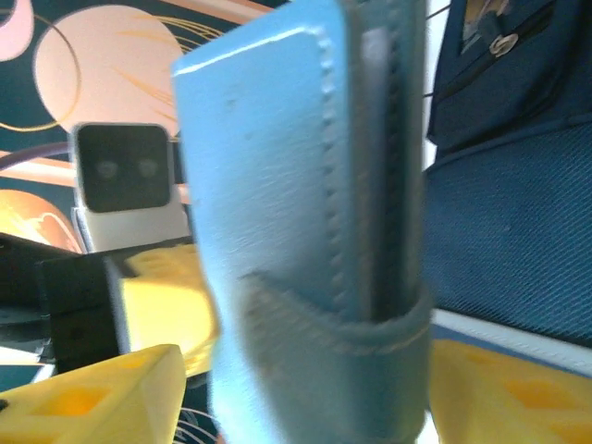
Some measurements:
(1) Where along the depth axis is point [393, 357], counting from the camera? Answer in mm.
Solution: 55 millimeters.
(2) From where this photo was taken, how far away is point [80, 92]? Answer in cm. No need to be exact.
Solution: 63 centimeters.
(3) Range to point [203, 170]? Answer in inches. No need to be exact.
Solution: 3 inches.
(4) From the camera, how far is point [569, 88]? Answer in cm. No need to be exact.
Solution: 17 centimeters.
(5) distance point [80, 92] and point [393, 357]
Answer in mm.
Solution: 738 millimeters.
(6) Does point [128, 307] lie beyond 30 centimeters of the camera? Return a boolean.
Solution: False
